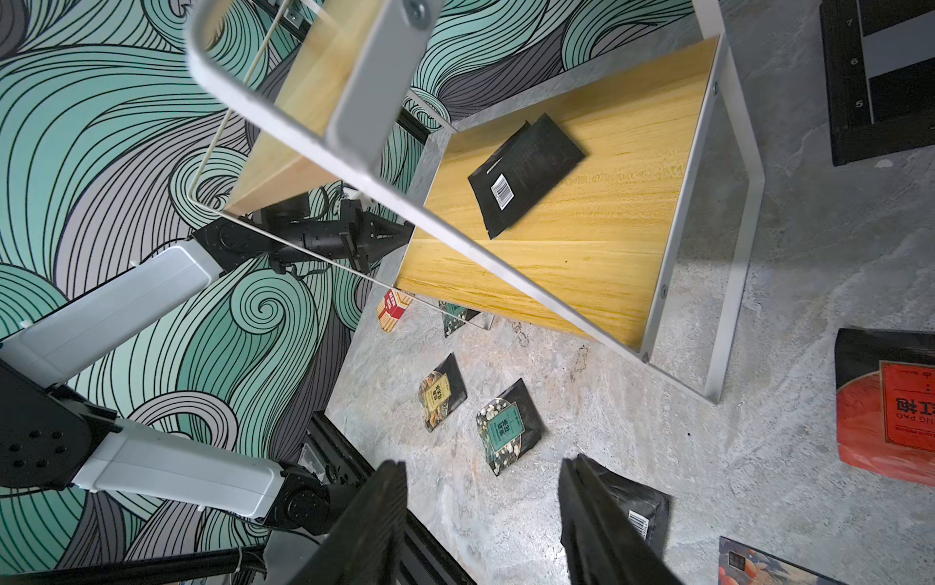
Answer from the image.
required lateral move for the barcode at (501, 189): right
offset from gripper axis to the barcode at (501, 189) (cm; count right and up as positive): [2.1, 3.2]
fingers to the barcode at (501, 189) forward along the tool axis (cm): 22.9
